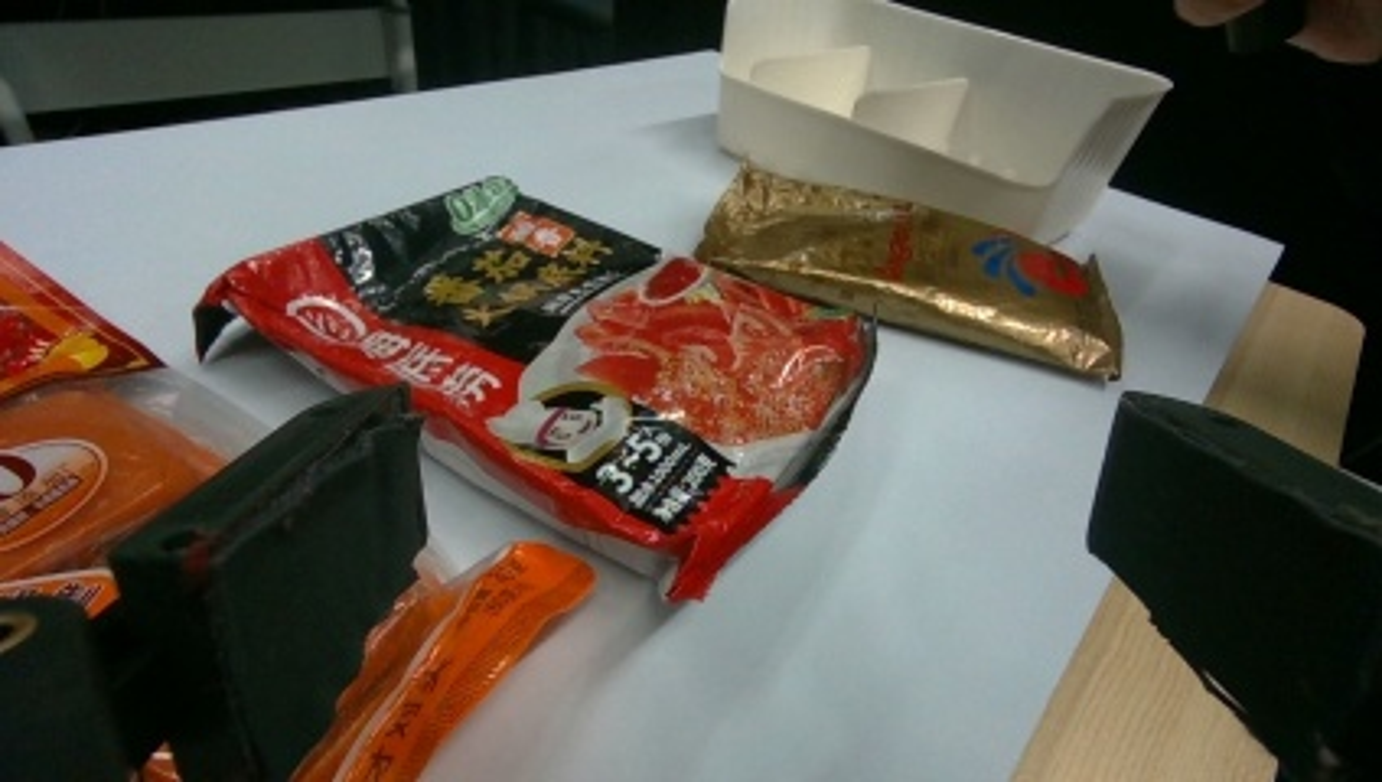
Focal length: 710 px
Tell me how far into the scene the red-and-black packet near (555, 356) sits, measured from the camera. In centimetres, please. 22.8
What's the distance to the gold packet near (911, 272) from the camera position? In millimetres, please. 321
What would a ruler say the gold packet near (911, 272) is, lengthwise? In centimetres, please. 19.0
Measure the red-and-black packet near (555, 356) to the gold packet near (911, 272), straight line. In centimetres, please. 17.6
